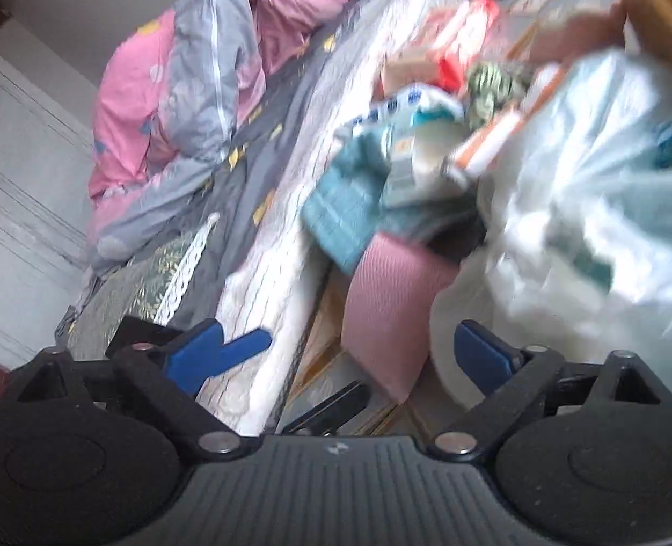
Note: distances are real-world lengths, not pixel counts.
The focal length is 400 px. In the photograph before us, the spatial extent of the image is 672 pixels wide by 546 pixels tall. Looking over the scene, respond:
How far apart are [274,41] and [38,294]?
2.244 meters

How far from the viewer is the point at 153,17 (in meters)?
2.200

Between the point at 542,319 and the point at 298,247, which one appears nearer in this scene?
the point at 542,319

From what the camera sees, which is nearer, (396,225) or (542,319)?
(542,319)

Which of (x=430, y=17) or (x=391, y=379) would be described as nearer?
(x=391, y=379)

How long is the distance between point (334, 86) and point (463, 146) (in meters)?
0.449

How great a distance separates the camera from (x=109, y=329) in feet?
1.978

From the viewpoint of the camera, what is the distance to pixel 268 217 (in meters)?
0.501

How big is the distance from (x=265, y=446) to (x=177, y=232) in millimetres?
932

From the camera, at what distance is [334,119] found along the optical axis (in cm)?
50.5

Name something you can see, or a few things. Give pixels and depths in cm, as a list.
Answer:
- white plastic bag (611,220): 14.6 cm

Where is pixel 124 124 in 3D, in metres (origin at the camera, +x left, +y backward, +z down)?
(0.678, -1.090, -0.456)

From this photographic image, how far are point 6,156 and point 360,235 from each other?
9.267 feet

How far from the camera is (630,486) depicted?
41 mm

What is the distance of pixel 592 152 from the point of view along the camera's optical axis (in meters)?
0.165

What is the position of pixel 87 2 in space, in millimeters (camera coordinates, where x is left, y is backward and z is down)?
(1934, -2100, -1997)

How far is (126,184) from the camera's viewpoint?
4.029ft

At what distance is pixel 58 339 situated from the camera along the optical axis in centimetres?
116.0
